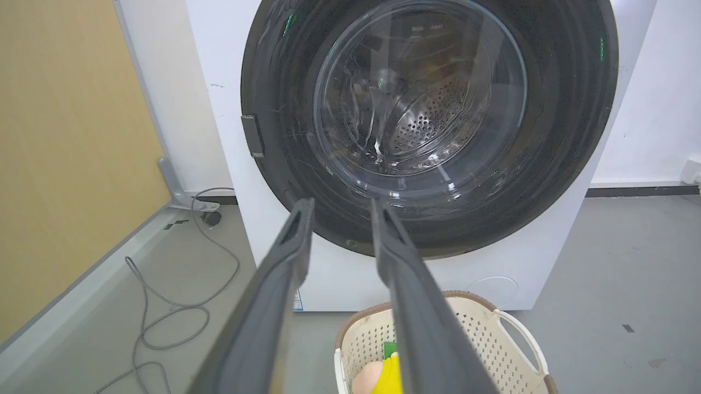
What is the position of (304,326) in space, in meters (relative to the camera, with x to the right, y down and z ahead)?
(-0.104, 0.324, 0.634)

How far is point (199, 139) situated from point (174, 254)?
16.52 inches

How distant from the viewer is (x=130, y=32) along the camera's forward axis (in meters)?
0.82

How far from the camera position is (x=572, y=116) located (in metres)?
0.35

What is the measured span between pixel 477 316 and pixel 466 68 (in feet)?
1.43

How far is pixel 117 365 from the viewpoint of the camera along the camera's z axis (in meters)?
0.57

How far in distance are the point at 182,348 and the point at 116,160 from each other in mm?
601

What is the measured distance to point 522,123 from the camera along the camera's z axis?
1.303 ft

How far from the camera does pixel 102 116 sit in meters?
0.75

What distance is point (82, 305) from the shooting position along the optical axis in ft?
2.36

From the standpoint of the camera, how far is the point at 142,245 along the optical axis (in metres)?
0.94

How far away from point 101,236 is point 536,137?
109.4 centimetres

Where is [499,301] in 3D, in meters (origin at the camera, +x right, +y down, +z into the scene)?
(0.334, 0.247, 0.583)

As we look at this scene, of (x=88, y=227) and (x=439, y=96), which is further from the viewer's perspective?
(x=88, y=227)

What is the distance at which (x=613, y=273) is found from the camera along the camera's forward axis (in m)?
0.70

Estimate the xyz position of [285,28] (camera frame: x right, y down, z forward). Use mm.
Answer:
(-76, -199, 323)

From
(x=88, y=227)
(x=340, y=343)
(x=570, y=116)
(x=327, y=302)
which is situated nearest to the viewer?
(x=570, y=116)

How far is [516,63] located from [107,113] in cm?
103.0

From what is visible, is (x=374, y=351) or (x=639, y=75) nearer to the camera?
(x=374, y=351)

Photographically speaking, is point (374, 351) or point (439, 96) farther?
point (374, 351)

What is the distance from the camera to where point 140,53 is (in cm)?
84.8

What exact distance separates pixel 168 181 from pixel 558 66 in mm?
1181

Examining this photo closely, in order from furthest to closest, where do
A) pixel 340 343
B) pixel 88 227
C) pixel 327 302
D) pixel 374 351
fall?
pixel 88 227
pixel 327 302
pixel 374 351
pixel 340 343
